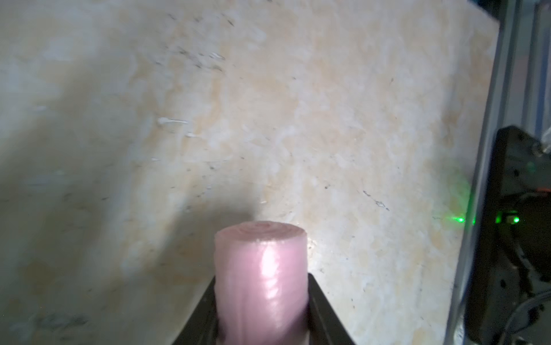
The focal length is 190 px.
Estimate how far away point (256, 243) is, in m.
0.066
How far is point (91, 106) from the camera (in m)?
0.138
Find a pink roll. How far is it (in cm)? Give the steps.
Pixel: (261, 253)
Endpoints: (215, 283), (307, 282)
Size in the image = √((307 - 215)² + (283 - 282)²) = 92 px
Physical size ≈ 3.5 cm
Depth = focal length × physical size / size in the image = 190 × 3.5 / 92 = 7.2 cm
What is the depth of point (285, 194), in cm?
15.2
